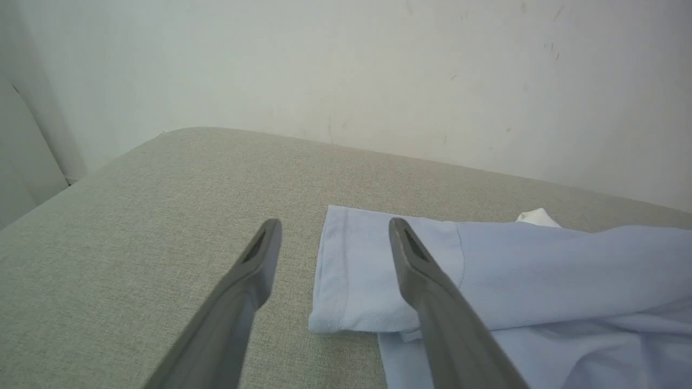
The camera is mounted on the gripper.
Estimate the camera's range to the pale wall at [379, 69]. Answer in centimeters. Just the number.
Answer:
54.7
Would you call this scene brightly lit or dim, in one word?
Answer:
Dim
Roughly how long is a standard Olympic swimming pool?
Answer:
50 metres
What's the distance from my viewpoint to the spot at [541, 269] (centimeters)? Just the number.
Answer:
20.0
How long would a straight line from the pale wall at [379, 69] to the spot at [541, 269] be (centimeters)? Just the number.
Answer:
46.8
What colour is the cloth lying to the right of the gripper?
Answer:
Pale blue
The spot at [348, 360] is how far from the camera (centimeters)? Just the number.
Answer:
17.3
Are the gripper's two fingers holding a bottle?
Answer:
No, there is nothing between the fingers.
